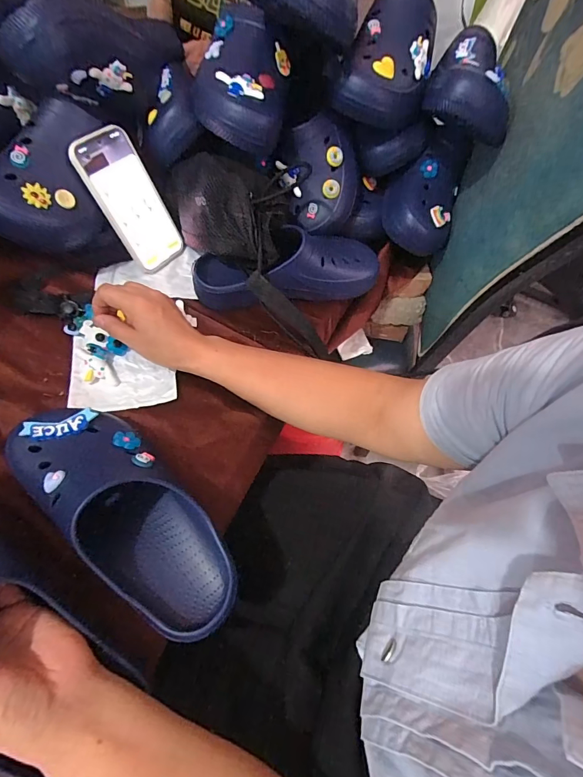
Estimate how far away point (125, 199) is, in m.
0.506
